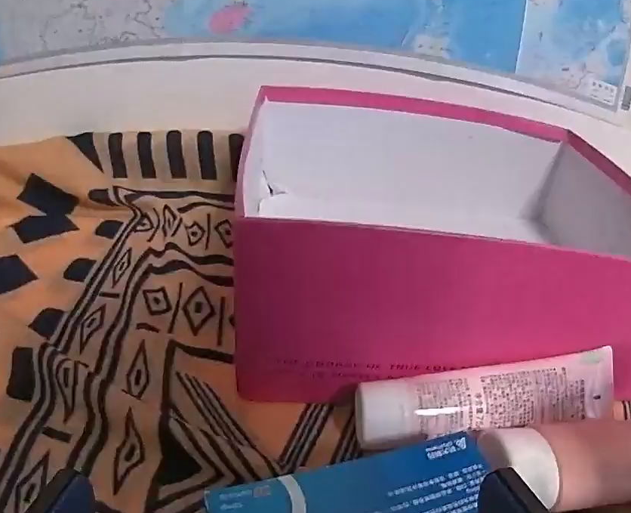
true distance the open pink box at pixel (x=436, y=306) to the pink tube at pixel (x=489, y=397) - 2.1in
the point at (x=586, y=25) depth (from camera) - 14.9in
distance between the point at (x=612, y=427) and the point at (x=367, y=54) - 14.4in
